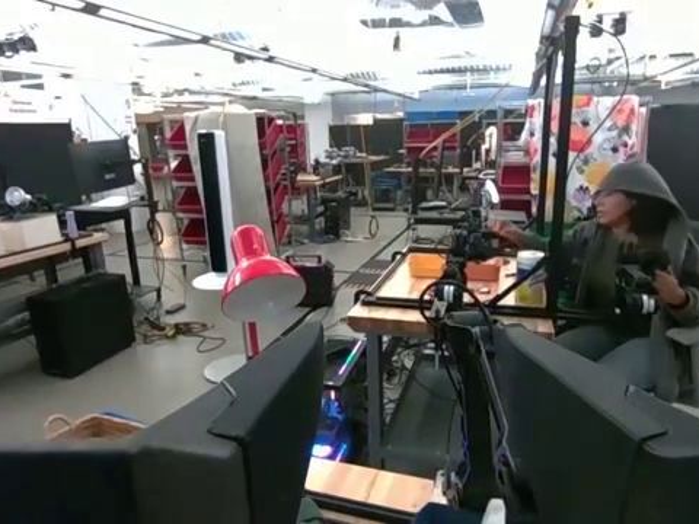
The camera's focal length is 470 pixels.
Input: am i right that the point at (66, 363) is further from camera than the point at (578, 449)
Output: Yes
Input: The point at (220, 355) and the point at (488, 422): which one is nearer to the camera? Reply in plain English.
Output: That's the point at (488, 422).
Input: Can you tell me which is farther away, the point at (217, 358) or the point at (511, 262)? Reply in plain English.
Output: The point at (217, 358), by depth.
